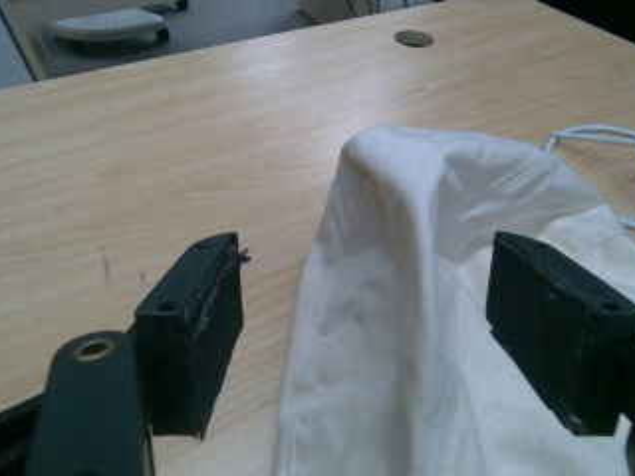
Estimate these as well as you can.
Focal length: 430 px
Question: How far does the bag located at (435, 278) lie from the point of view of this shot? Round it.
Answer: 0.16 m.

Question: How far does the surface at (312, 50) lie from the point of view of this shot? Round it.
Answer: 0.50 m.

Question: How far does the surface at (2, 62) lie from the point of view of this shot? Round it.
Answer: 1.16 m.

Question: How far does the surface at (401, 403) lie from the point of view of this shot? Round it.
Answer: 0.15 m.

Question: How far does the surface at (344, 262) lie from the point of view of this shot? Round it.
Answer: 0.25 m.

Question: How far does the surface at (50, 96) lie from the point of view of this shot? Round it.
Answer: 0.42 m.

